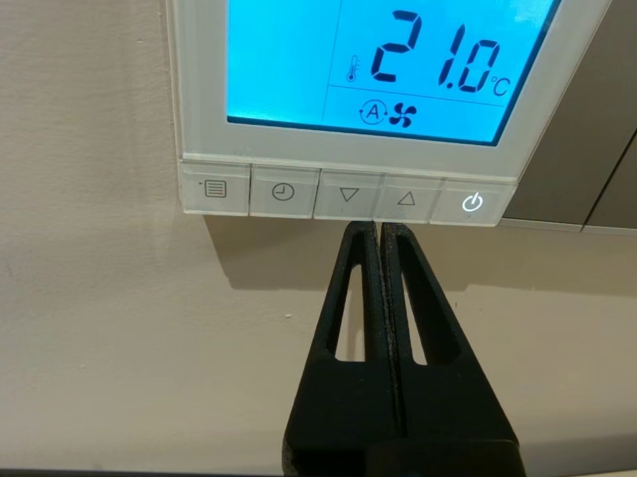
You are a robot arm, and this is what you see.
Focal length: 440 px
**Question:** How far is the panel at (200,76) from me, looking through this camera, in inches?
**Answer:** Depth: 3.6 inches.

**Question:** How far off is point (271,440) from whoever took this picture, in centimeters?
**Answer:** 22.3 centimeters or so.

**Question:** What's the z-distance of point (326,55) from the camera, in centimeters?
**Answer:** Point (326,55) sits about 9.3 centimeters away.

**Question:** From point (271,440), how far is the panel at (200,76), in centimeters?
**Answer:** Close to 18.9 centimeters.

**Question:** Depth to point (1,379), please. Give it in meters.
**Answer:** 0.169 meters.

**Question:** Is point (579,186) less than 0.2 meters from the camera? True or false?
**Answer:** True.

